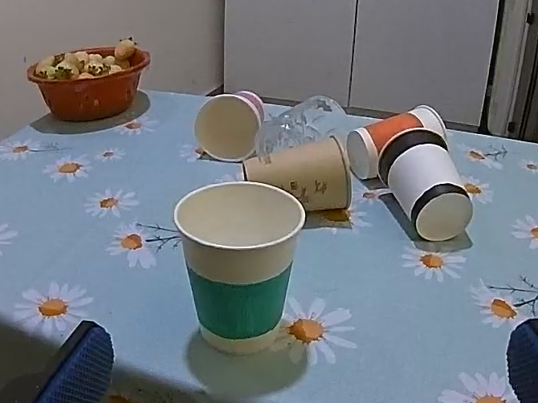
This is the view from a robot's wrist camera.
- Suppose the image is mirrored top-to-bottom; is the brown paper cup at (314, 170) then positioned higher in it than the teal-banded paper cup at (238, 232)?
= no
- If a level laser beam moves downward across the image from its top, which of the brown paper cup at (314, 170) or the teal-banded paper cup at (238, 232) does it cross first?
= the brown paper cup
